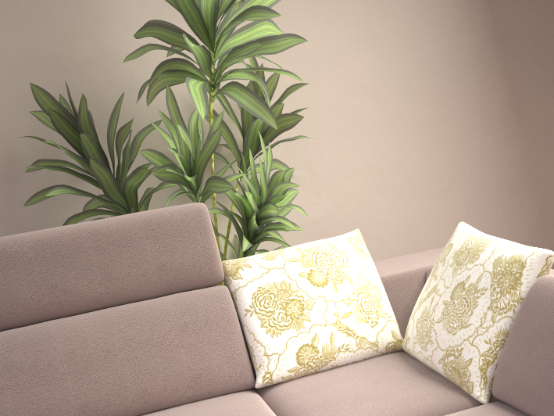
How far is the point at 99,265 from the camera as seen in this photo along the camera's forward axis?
221 cm

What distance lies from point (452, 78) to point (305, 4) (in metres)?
0.77

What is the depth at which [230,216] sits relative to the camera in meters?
2.76

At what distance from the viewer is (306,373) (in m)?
2.18

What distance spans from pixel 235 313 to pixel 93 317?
430mm

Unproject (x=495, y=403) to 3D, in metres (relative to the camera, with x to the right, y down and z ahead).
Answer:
(0.58, 0.50, 1.79)

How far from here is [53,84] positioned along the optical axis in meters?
3.04

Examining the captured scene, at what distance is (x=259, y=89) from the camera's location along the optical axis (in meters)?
2.94

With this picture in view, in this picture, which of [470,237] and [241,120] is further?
[241,120]

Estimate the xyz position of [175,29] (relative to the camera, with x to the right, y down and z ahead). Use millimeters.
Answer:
(-317, -542, 2496)

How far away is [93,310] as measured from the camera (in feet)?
7.28

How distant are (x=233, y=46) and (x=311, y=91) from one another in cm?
75

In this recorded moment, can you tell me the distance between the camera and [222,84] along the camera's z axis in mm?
3229

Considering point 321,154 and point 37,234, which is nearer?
point 37,234

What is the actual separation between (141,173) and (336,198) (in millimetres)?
1102

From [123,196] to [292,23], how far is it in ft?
3.66

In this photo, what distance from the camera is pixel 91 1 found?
10.1ft

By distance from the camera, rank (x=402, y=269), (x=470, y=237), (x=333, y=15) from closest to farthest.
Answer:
(x=470, y=237) < (x=402, y=269) < (x=333, y=15)

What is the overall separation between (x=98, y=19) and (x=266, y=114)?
0.97 metres

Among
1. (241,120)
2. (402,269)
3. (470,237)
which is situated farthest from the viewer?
(241,120)

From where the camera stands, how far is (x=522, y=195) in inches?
146

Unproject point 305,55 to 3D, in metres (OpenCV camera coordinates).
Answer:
(0.13, -0.63, 3.32)

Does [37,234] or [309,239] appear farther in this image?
[309,239]
